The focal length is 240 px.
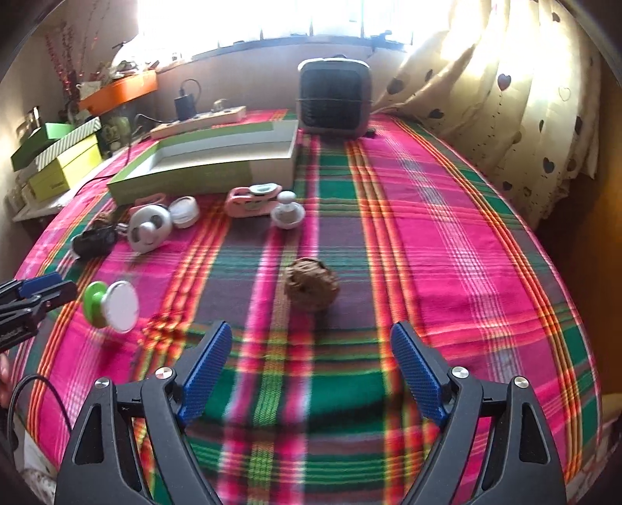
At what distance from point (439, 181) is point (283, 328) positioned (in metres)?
0.254

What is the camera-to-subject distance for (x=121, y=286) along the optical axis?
0.389ft

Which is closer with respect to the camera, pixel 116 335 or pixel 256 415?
pixel 256 415

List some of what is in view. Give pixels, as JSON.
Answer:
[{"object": "curtain", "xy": [505, 97]}]

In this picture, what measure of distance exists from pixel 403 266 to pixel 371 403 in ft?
0.318

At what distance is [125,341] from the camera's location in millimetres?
119

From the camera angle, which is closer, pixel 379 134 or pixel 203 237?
pixel 203 237

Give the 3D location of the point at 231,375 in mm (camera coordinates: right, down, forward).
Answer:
(-41, 61, 111)

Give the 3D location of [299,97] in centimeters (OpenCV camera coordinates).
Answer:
(-1.6, -25.5, 31.3)

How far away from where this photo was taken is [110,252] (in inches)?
7.03

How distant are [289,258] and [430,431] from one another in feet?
0.464

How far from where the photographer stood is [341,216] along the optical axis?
201 mm

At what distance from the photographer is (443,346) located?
0.115m

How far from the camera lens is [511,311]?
12.8 centimetres

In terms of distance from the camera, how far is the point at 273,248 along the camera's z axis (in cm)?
17.7

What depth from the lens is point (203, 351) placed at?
0.272ft

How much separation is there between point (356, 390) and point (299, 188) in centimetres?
19.1
